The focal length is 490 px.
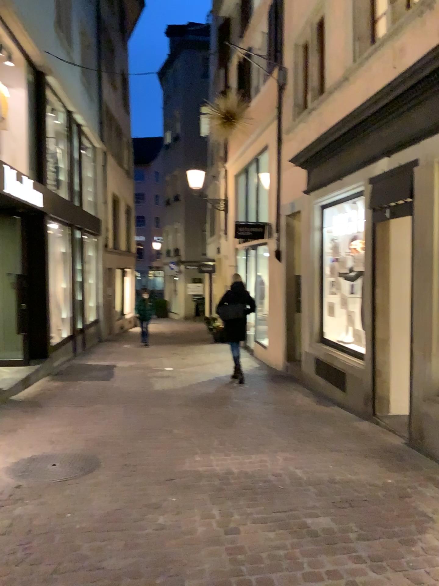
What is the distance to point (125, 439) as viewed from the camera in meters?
4.57

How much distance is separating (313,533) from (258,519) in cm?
35

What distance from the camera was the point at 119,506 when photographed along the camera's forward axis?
3.18 m

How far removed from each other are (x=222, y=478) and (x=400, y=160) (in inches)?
122

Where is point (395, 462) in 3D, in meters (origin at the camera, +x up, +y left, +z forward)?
(-1.39, -1.40, 3.86)

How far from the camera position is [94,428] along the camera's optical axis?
490cm

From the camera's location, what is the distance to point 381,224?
4.69 m

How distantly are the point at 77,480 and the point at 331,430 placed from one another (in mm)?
2418

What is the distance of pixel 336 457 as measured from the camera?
398cm

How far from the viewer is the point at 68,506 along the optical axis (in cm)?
317

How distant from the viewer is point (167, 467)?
3.88 meters

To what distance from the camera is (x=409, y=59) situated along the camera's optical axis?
4.04 m

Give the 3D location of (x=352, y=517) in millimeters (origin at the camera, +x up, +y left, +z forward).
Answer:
(-1397, -809, 2947)

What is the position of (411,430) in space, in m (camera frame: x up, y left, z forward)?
(-1.23, -1.66, 4.18)

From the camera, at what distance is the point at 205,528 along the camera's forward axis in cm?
286
